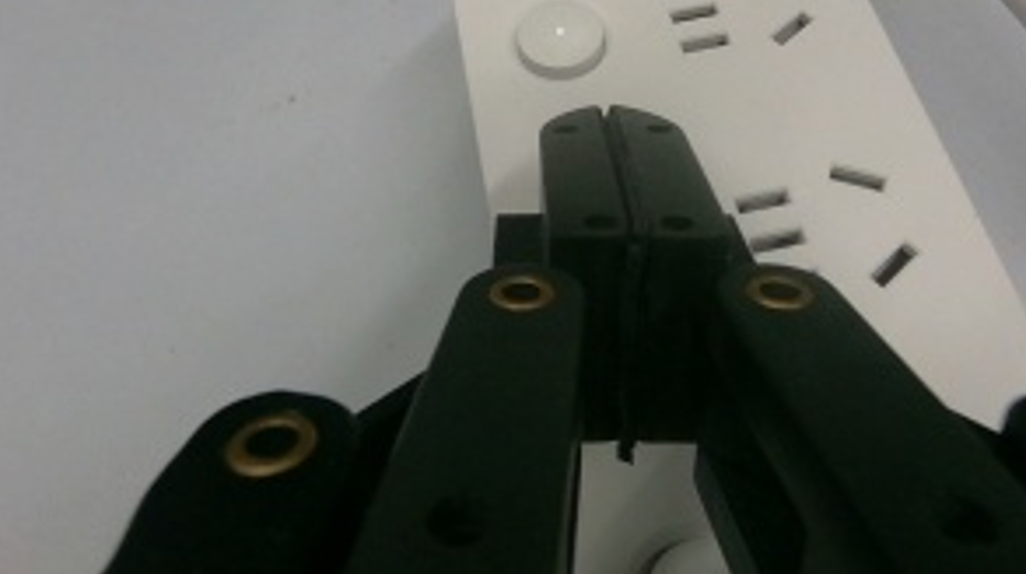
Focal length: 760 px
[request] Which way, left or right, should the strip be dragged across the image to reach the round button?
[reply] left
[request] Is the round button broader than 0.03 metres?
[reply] no
